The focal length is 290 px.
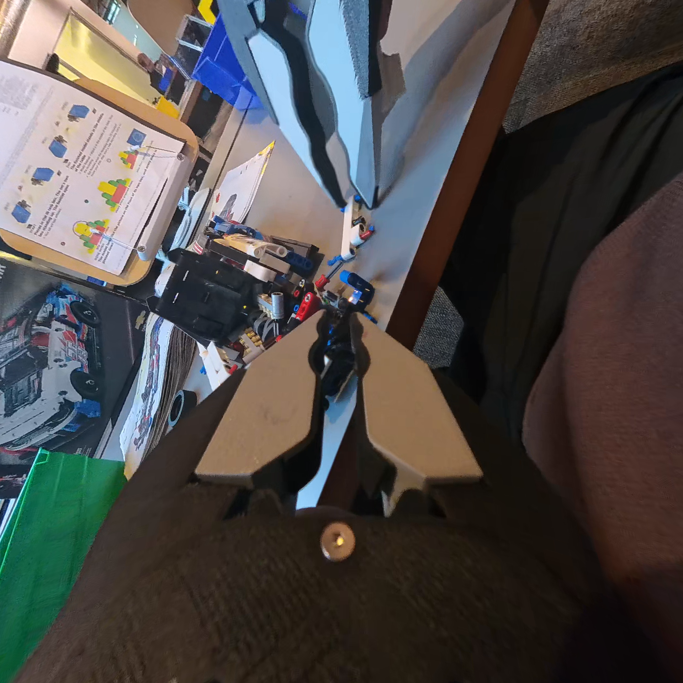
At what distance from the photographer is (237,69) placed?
0.640 m

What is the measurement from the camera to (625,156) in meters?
0.176

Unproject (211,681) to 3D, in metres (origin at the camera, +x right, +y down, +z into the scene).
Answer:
(-0.017, 0.044, 0.037)

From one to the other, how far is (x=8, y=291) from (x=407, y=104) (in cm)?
68.8

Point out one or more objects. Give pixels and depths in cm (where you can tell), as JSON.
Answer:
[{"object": "booklet", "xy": [244, 181], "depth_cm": 45.9}, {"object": "tyre", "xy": [181, 406]}, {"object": "part-built lego car", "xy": [236, 292], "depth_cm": 20.0}, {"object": "stand", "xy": [186, 135], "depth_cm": 56.0}]

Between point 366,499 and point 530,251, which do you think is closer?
point 366,499

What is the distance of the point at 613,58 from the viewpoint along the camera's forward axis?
784 millimetres

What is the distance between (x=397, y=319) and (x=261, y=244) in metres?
0.114

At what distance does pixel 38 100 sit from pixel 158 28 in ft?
5.118

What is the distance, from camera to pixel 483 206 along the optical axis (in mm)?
237

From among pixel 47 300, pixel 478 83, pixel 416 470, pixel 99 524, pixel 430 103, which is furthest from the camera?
pixel 47 300

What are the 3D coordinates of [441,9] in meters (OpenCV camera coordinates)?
(0.077, -0.258, 0.222)

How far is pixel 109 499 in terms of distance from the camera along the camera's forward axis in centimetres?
37.1

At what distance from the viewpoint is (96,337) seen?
1.917 ft

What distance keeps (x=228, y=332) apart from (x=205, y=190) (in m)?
0.596

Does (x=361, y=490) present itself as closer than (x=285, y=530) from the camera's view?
No

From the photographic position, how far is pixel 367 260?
0.641ft

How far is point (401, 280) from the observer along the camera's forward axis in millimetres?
169
